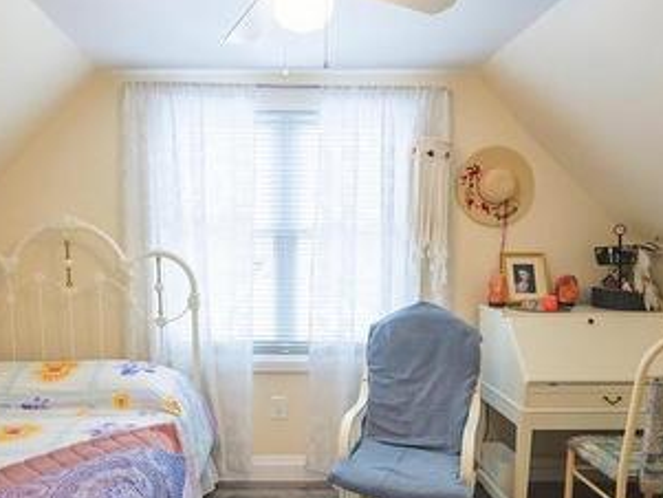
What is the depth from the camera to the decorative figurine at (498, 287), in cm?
276.6
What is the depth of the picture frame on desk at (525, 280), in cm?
280.5
